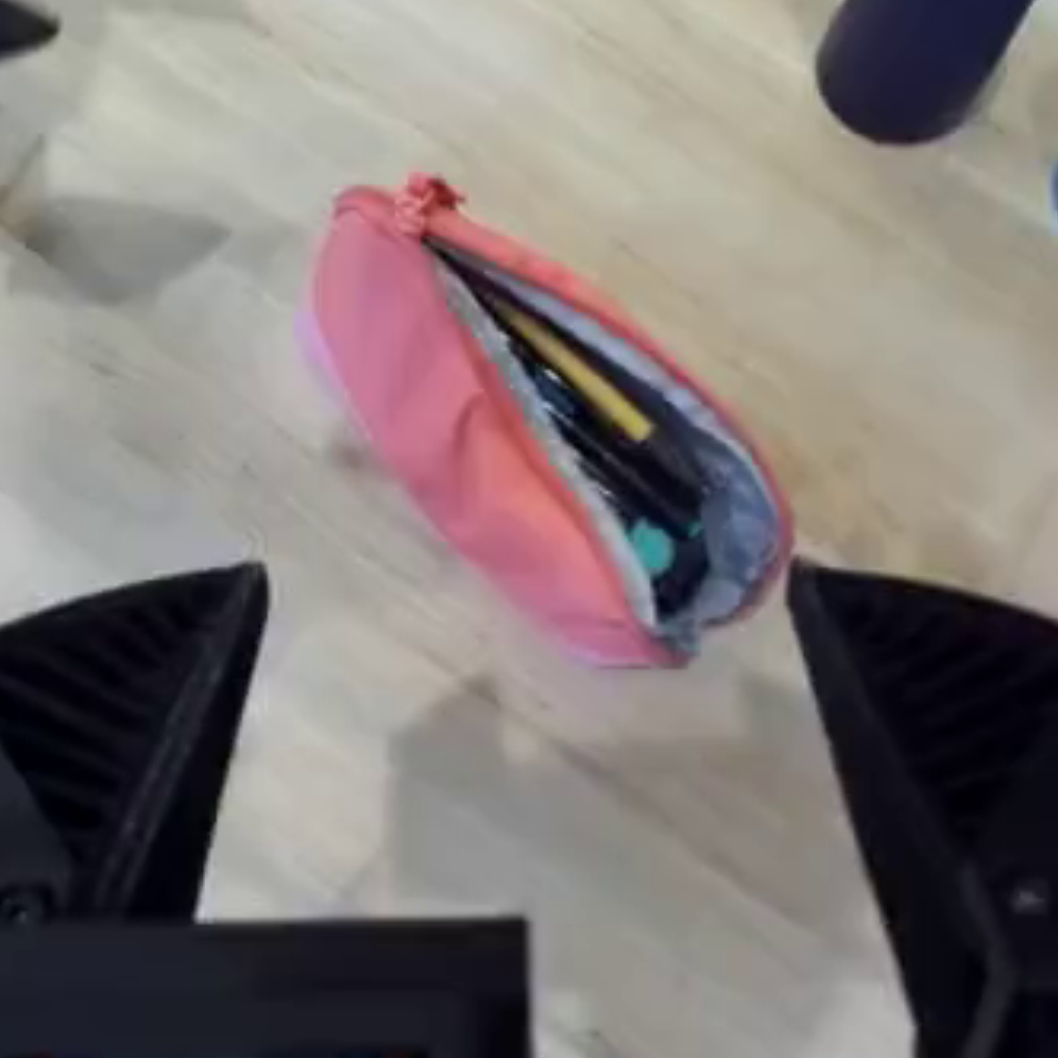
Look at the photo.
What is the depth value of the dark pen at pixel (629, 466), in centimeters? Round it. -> 47 centimeters.
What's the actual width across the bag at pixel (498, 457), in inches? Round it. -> 4 inches.
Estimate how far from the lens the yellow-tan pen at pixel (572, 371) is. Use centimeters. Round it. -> 46 centimeters.
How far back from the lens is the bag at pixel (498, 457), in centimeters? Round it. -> 44 centimeters.
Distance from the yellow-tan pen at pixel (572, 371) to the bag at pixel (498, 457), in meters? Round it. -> 0.05 meters.
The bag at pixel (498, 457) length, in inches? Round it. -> 9 inches.
